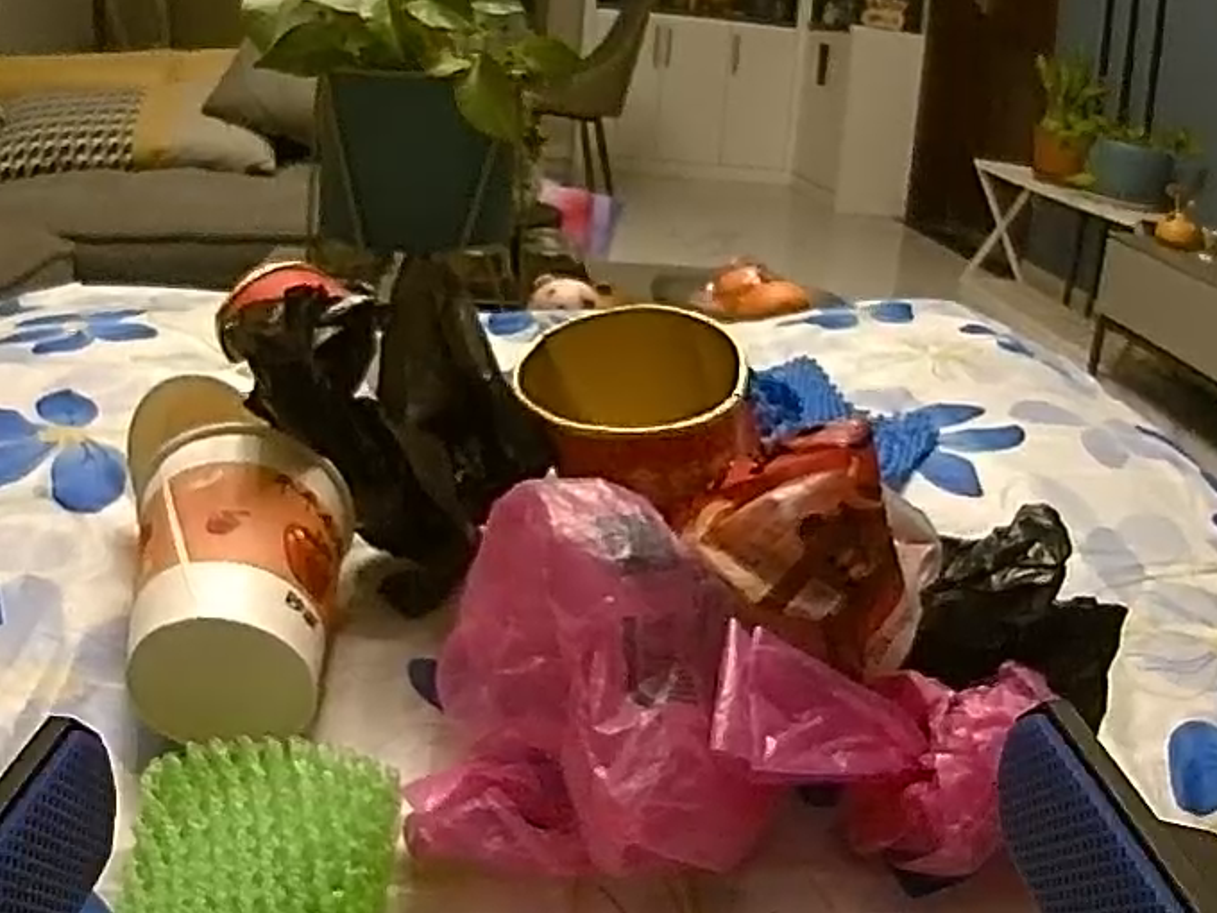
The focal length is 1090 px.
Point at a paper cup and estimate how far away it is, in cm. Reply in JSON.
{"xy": [235, 561], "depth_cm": 28.3}
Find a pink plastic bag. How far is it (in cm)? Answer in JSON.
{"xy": [621, 697], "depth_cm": 24.6}
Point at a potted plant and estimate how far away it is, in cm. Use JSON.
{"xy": [428, 90], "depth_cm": 82.2}
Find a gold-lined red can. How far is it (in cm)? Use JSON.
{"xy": [636, 396], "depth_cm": 36.2}
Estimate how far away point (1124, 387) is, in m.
2.461
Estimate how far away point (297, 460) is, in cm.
32.7
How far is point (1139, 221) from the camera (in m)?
2.426
